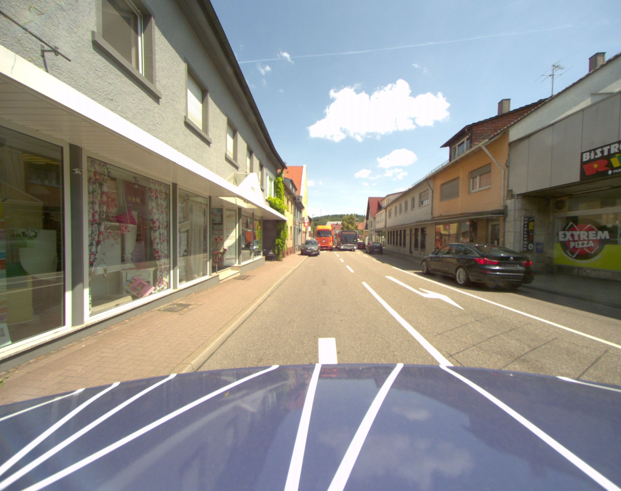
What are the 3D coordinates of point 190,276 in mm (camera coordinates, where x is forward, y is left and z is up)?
(6885, 3345, -857)

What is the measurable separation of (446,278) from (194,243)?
29.7ft

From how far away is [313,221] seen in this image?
216 feet

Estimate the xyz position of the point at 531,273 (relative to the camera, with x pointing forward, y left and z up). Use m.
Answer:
(6.45, -6.08, -0.76)

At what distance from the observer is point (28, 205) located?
527 inches

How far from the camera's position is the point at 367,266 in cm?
1470

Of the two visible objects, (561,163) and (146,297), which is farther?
(561,163)

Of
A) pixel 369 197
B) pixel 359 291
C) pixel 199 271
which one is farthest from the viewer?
pixel 369 197

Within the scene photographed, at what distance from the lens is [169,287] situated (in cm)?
550

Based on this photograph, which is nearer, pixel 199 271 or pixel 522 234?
pixel 199 271

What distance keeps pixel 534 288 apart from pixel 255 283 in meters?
8.63

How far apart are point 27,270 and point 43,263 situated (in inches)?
6.7

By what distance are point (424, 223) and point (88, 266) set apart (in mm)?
18498

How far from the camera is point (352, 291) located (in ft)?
25.8

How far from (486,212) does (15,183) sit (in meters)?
24.5

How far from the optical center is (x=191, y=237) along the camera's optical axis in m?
7.13

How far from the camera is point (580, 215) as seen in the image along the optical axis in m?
9.24

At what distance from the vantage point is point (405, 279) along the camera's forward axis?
33.6ft

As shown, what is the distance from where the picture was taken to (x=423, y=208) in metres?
21.3

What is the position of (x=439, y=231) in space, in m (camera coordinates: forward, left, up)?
(17.73, -9.65, 1.04)

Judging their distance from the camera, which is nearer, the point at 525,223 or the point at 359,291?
the point at 359,291

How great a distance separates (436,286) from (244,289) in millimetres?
6905

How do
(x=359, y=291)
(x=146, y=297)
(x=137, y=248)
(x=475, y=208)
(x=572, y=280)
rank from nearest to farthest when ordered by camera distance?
1. (x=146, y=297)
2. (x=137, y=248)
3. (x=359, y=291)
4. (x=572, y=280)
5. (x=475, y=208)
